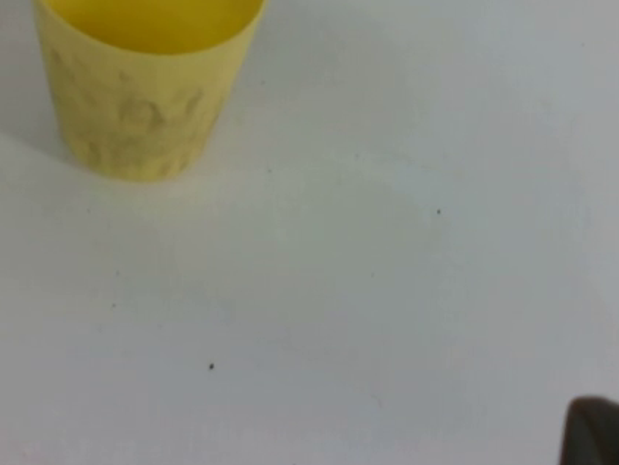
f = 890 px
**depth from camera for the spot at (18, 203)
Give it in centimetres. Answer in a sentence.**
In this image, the depth of the spot at (18, 203) is roughly 32.2 cm.

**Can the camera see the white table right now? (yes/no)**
yes

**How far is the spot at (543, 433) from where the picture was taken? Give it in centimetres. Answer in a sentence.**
From the viewpoint of this photo, the spot at (543, 433) is 32.5 cm away.

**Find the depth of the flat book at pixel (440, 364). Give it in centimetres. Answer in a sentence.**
I don't see the flat book anywhere in the frame.

